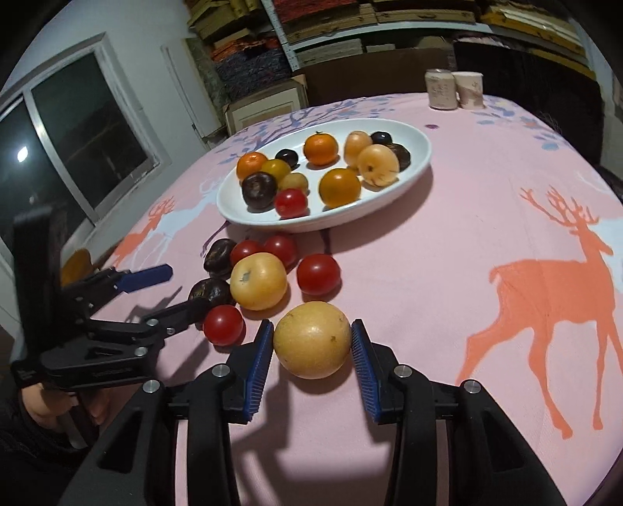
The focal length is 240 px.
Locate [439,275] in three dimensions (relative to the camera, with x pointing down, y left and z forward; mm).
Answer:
(7, -87, 149)

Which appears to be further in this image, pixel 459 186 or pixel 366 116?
pixel 366 116

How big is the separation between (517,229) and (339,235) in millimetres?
160

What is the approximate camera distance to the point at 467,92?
1.043 ft

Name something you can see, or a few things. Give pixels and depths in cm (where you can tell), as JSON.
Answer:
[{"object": "white plate", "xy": [422, 150]}, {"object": "yellow round fruit", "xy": [312, 339], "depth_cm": 10.2}, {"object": "nearby cherry tomato", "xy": [222, 324], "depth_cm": 14.9}, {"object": "tablecloth", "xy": [447, 241], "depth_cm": 16.5}]

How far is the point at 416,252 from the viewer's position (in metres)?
0.168

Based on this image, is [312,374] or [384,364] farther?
[312,374]

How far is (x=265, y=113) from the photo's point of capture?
129.0 cm

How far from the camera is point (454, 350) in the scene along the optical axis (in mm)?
114

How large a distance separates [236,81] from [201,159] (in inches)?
50.35

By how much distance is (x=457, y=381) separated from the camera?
101 mm

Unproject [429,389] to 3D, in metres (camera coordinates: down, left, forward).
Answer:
(0.041, -0.038, 0.065)

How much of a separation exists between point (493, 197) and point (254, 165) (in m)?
0.275

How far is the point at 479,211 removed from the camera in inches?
6.77

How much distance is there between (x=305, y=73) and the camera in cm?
107.3

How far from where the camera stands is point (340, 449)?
0.319ft

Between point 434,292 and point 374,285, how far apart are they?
1.65 inches

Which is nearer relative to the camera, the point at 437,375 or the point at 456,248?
the point at 437,375
